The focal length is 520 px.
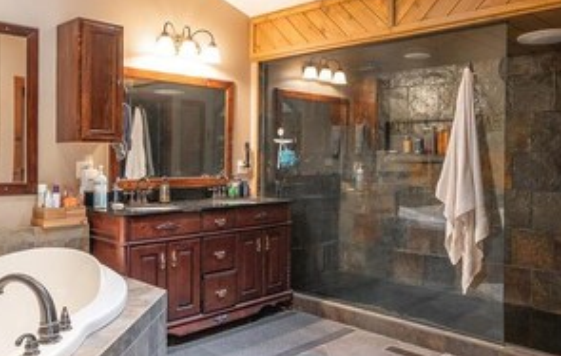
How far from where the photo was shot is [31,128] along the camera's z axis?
3264 mm

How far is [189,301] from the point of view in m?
3.46

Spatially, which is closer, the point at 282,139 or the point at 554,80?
the point at 554,80

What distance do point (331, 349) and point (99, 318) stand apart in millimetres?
1793

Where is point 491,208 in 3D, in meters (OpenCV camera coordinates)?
(1.42, 0.21, 3.61)

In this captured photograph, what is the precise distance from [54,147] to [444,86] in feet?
8.96

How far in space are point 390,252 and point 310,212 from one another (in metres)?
0.73

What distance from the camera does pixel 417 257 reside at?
13.2 feet

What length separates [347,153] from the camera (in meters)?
4.30

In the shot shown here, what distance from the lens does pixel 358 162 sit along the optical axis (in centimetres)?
426

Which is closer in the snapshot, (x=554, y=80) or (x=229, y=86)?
(x=554, y=80)

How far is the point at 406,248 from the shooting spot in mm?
4078

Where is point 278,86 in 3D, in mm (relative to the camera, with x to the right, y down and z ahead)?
(-25, -785, 4551)

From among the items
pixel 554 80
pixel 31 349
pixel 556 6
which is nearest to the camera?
pixel 31 349

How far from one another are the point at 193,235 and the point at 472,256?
1815 mm

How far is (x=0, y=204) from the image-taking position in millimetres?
3141

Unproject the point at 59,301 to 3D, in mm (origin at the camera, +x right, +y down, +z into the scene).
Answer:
(-1233, 691, 2867)

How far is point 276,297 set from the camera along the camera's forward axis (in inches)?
161

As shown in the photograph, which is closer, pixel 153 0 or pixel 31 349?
pixel 31 349

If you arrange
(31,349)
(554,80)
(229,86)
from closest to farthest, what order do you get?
(31,349)
(554,80)
(229,86)

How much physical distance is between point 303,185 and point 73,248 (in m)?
1.96

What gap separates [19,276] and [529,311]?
3.23 meters

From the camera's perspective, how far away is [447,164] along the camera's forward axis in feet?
11.3
